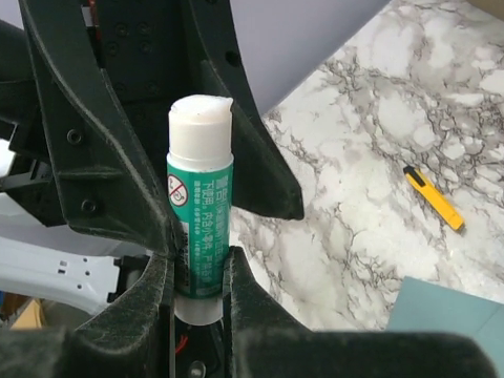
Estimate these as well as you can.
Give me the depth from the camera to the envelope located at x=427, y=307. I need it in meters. 0.41m
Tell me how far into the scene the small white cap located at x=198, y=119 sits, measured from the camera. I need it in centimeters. 11cm
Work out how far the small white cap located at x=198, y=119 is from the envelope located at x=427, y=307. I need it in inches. 15in
